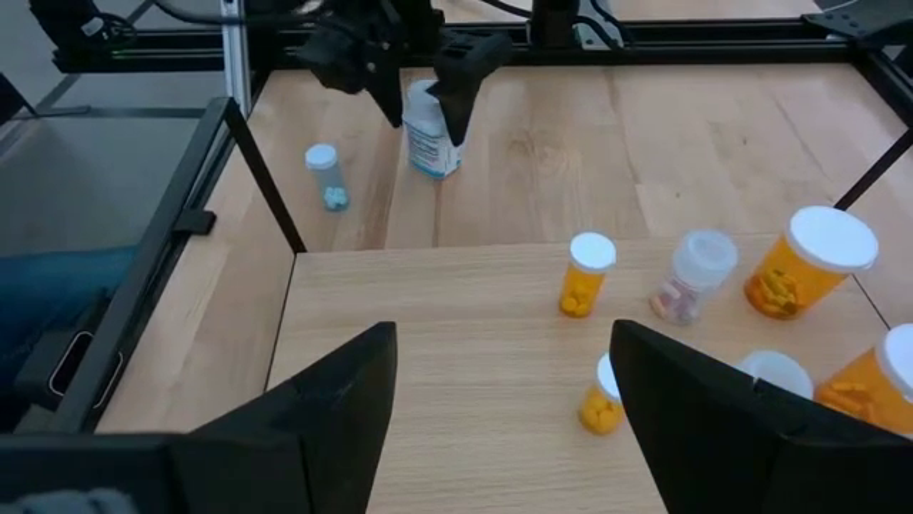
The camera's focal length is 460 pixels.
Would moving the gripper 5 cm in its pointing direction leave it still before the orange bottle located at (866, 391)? yes
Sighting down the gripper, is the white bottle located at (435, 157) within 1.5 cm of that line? no
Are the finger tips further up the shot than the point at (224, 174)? no
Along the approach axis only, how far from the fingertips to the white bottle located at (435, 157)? about 35.4 cm
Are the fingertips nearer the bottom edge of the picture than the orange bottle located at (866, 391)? no
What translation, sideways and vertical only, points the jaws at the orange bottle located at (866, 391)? right 20.0 cm, then down 9.1 cm
